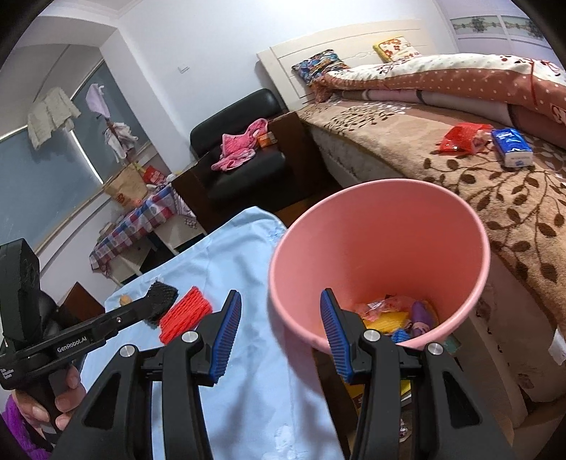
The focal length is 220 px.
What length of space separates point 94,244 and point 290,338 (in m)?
2.359

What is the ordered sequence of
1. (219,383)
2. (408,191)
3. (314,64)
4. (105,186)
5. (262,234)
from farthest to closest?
(105,186), (314,64), (262,234), (408,191), (219,383)

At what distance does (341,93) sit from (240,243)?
4.104ft

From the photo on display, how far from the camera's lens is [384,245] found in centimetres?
29.4

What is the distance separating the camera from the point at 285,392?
145 millimetres

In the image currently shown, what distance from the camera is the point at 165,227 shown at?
1.505 metres

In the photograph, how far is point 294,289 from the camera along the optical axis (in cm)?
23.3

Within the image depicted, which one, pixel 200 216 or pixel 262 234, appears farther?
pixel 200 216

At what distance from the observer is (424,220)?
0.762ft

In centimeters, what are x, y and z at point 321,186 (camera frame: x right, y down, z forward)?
(24.2, -27.4, 135.5)

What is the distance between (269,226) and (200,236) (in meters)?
1.417

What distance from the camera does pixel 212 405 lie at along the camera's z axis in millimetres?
158

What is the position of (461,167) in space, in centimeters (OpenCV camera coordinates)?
(25.9, -9.5, 23.3)

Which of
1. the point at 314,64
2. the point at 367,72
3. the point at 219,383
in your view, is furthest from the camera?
the point at 314,64

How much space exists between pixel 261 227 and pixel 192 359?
0.298m

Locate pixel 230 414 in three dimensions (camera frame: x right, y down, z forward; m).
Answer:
(-0.048, 0.167, 0.143)

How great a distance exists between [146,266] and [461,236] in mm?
2270

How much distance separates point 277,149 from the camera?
132.4cm

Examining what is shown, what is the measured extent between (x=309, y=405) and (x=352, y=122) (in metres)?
0.731

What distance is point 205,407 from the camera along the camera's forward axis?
0.158 m

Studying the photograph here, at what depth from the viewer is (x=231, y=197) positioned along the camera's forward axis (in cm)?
133.5

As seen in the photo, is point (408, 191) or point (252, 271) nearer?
point (408, 191)

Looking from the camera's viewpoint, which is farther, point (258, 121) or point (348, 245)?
point (258, 121)
